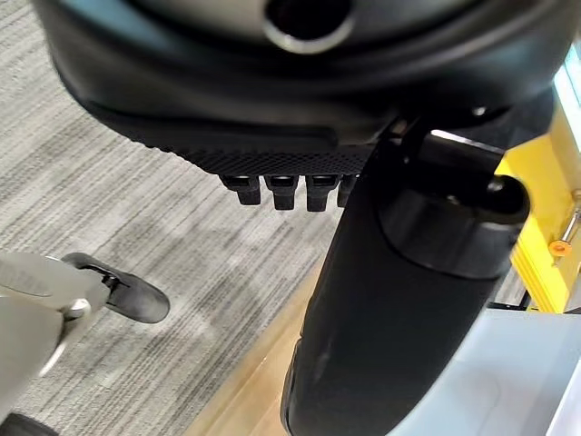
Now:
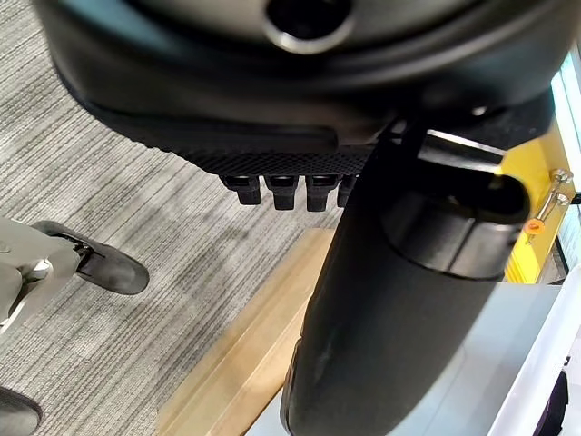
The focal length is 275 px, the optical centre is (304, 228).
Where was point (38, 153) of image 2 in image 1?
[72, 189]
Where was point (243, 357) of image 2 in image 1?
[261, 388]
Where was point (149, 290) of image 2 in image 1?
[169, 318]
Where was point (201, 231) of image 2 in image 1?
[221, 259]
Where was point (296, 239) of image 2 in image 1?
[312, 265]
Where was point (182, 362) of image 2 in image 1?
[200, 392]
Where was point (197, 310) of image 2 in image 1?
[215, 337]
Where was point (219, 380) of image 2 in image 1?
[237, 412]
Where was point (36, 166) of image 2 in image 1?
[70, 202]
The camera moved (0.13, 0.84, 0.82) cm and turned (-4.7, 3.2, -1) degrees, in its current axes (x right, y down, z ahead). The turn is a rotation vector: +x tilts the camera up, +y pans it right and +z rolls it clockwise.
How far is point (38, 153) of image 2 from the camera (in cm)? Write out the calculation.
Same point in image 1: (72, 189)
Lens distortion: small
With the camera's turn undone = (72, 189) rotated by (4.7, -3.2, 1) degrees = (41, 159)
Disparity in y = 159 - 153 = 6 px, too small to triangulate
Depth by eye ~ 47.6 cm
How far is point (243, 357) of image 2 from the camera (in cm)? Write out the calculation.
Same point in image 1: (261, 388)
Lens distortion: small
With the camera's turn undone = (261, 388) rotated by (4.7, -3.2, 1) degrees = (245, 360)
Disparity in y = 360 - 357 = 3 px, too small to triangulate
Depth by eye ~ 50.4 cm
